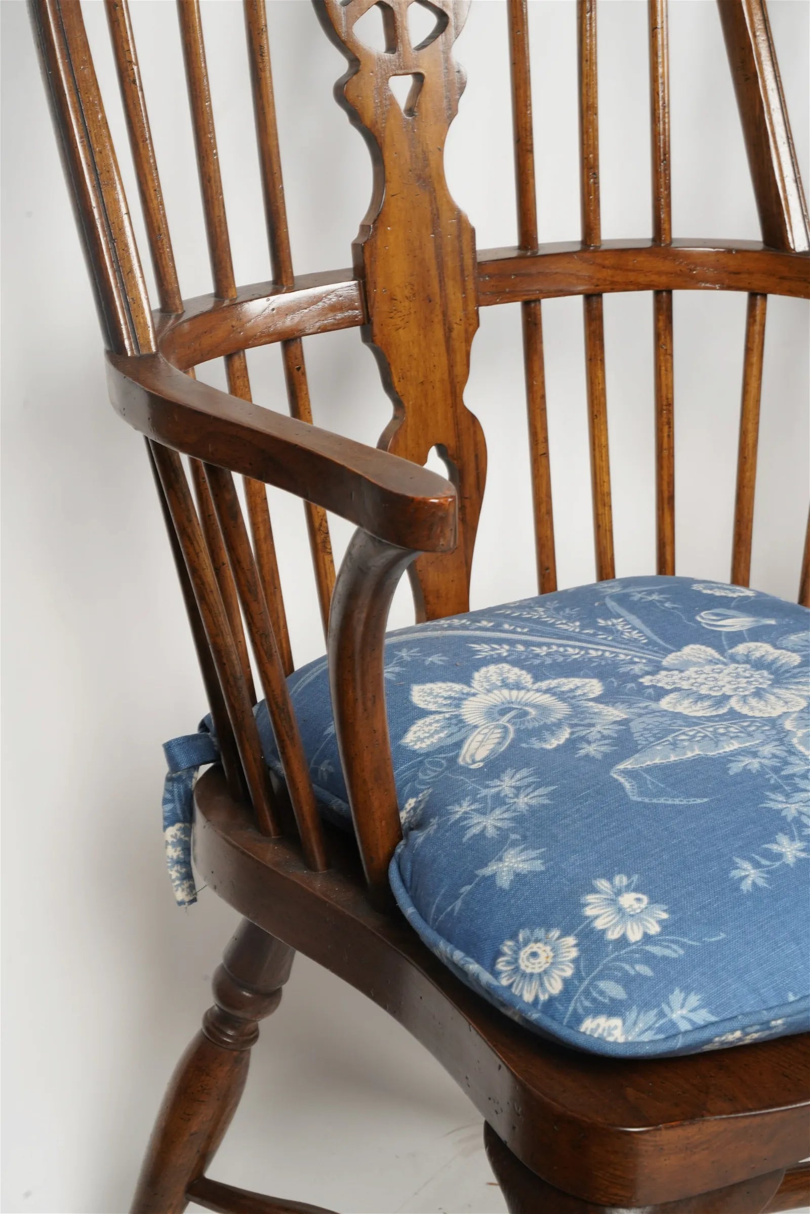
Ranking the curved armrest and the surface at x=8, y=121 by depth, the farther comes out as the surface at x=8, y=121.
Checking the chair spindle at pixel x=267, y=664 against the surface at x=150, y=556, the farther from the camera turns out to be the surface at x=150, y=556.
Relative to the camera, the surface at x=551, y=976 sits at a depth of 3.4 ft.
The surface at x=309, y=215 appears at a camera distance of 5.6 ft.
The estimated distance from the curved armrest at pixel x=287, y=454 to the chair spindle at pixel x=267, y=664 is 0.6 ft.
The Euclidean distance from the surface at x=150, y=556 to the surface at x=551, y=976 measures 2.7 ft.
